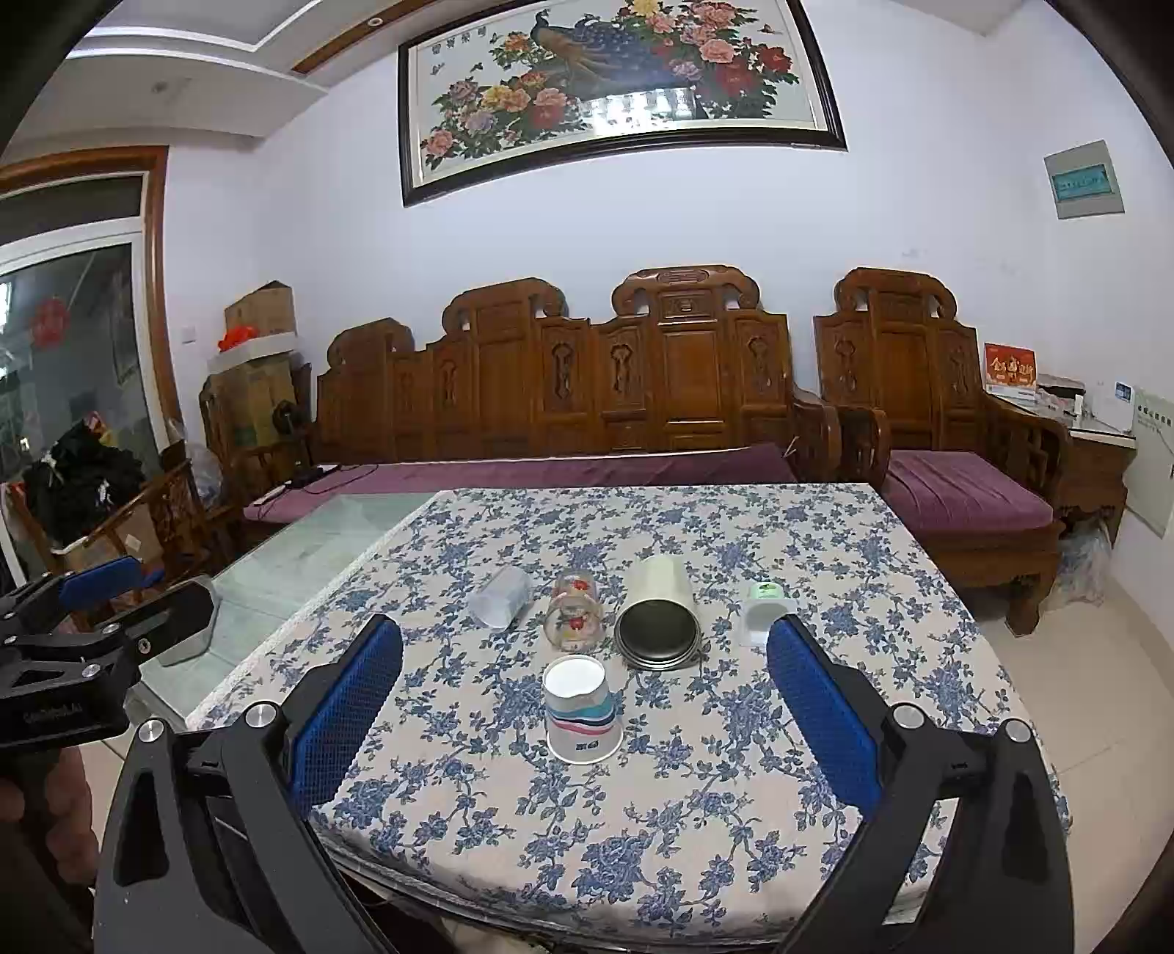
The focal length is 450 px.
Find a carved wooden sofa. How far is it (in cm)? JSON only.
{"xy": [587, 382], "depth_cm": 162.6}
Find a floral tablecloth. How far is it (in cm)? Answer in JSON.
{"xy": [660, 792], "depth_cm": 31.8}
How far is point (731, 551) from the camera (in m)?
0.68
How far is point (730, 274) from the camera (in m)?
1.40
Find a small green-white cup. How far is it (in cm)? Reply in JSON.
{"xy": [763, 613], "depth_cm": 46.2}
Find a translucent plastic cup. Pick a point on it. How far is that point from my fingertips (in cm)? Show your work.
Where the fingertips would meet: at (588, 619), depth ~ 12.9 cm
Translucent plastic cup: at (501, 596), depth ~ 55.6 cm
Forward = object depth - fingertip depth = 55.6 - 12.9 = 42.7 cm
Right of the fingertips ~ -10.6 cm
Down from the fingertips ~ 9.3 cm
Total distance = sqrt(forward**2 + right**2 + down**2) = sqrt(42.7**2 + (-10.6)**2 + 9.3**2) = 45.0 cm
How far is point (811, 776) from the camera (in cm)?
29.8
